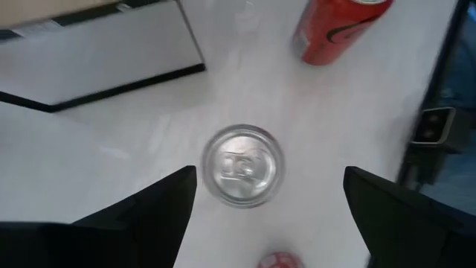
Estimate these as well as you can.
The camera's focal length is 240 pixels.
- Tell me the gap between the fingertips and the silver Diet Coke can.
- approximately 6.2 centimetres
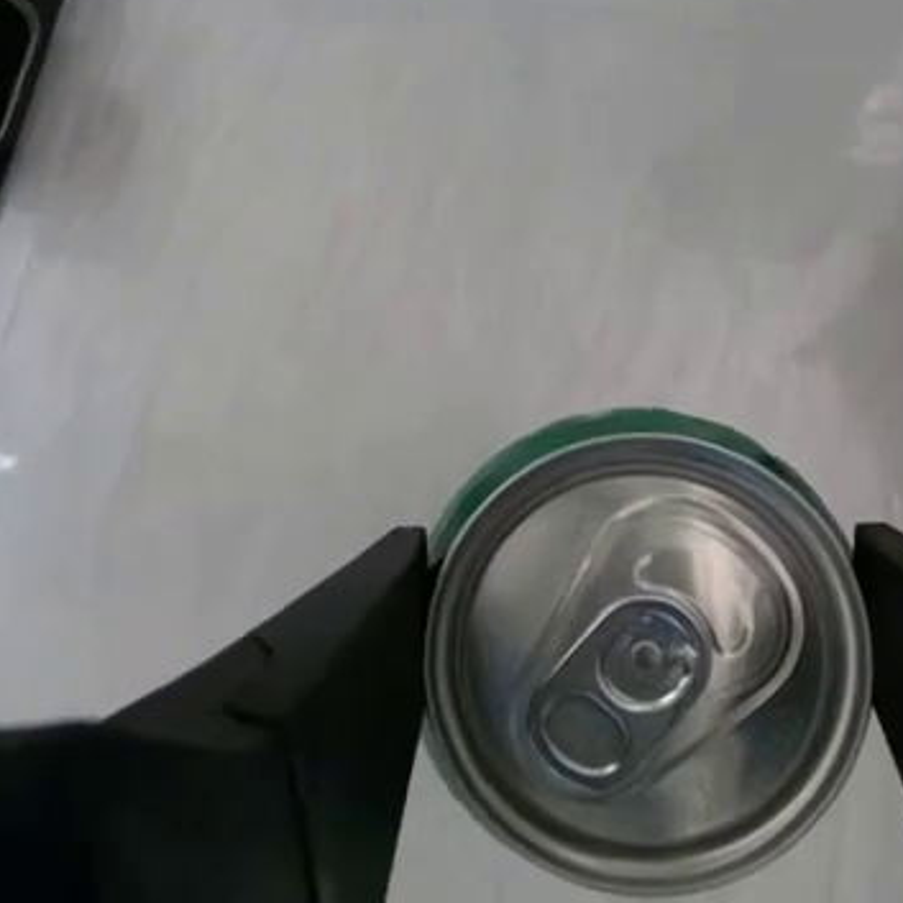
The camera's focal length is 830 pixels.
- Tell me the gap between the fingertips and the upright green can at x=651, y=656.
- approximately 1.6 centimetres
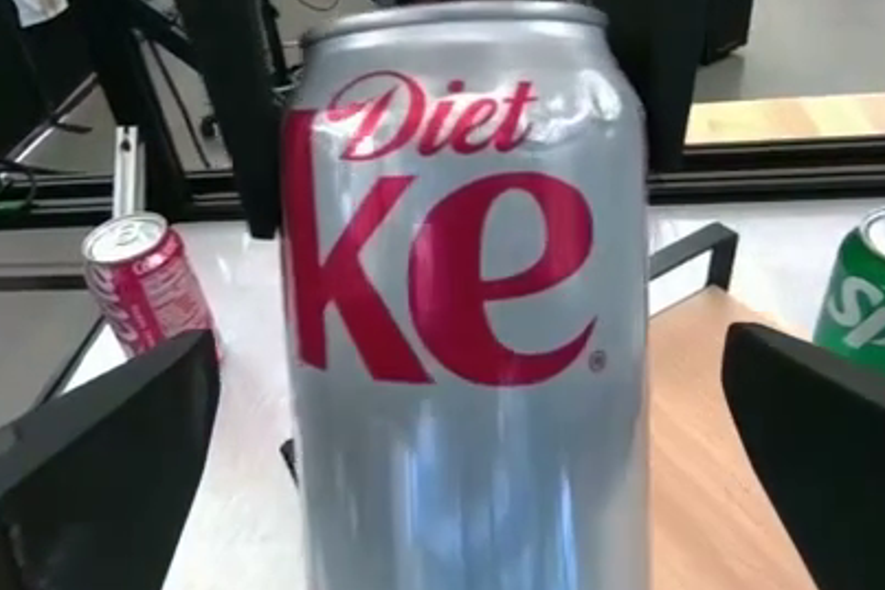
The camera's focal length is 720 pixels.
- Tell me the gap between the fingertips and the can at x=464, y=295.
- approximately 1.4 centimetres
